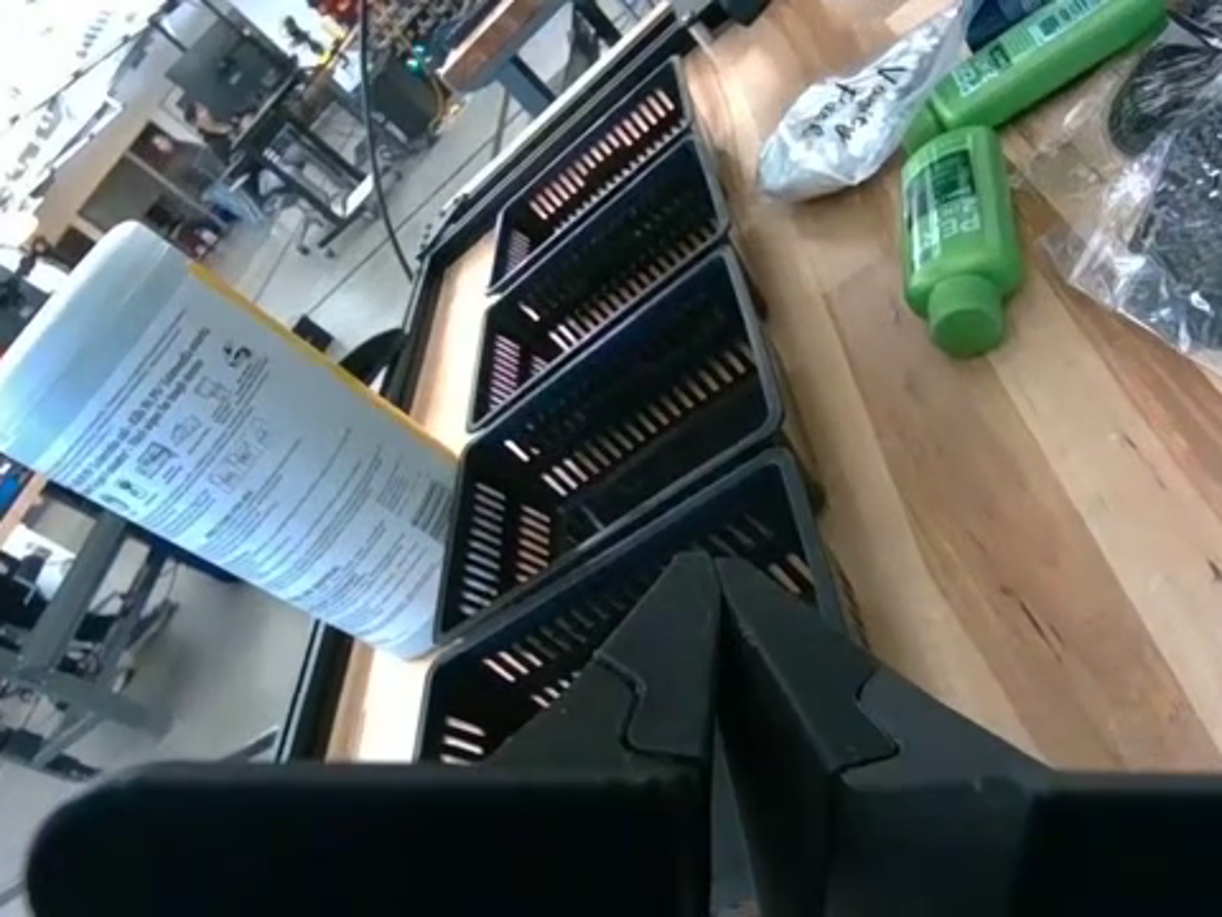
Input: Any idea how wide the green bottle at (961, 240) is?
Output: 3.6 cm.
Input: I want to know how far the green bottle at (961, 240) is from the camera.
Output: 27.6 cm.
